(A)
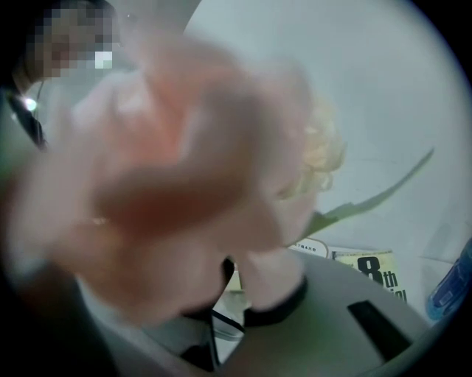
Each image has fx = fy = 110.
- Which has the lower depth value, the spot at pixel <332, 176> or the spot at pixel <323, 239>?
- The spot at pixel <332, 176>
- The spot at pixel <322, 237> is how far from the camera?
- About 11.1 in
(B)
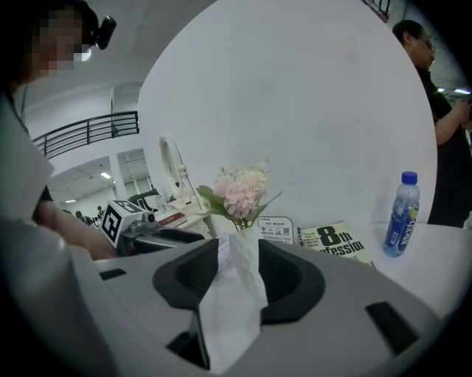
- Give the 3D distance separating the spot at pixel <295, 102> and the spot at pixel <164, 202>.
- About 60.7 in
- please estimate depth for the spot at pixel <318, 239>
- About 10.8 in
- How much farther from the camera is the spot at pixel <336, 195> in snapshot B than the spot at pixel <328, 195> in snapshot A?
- 2.1 in
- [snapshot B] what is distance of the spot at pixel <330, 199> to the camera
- About 12.9 in
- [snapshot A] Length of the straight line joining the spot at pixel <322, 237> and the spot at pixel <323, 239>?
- About 0.3 in
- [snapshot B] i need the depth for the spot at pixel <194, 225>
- About 31.8 in
